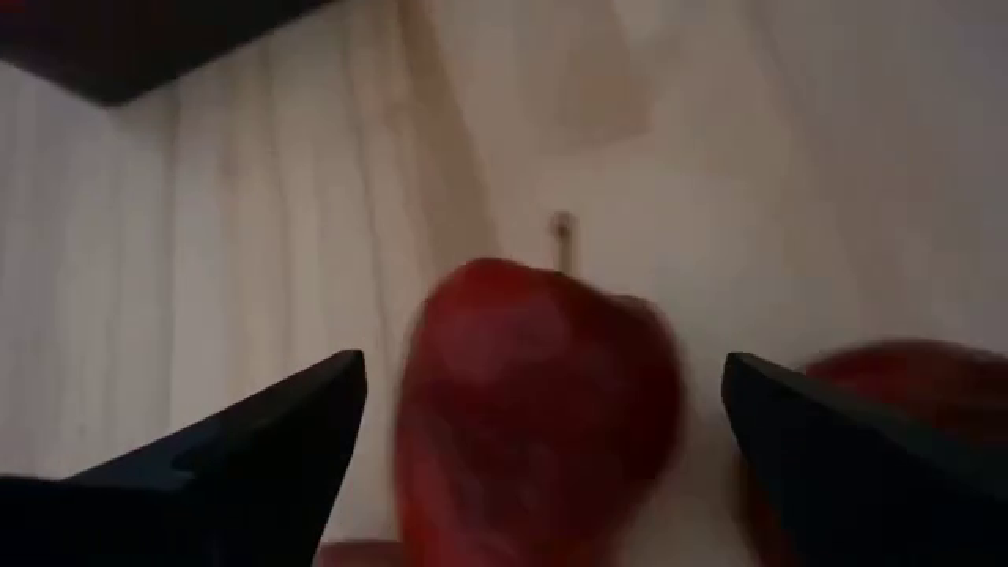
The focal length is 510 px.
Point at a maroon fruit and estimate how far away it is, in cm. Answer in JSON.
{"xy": [536, 411], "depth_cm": 10.7}
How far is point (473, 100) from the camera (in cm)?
21.0
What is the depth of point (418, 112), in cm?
21.5
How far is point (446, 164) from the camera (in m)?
0.206
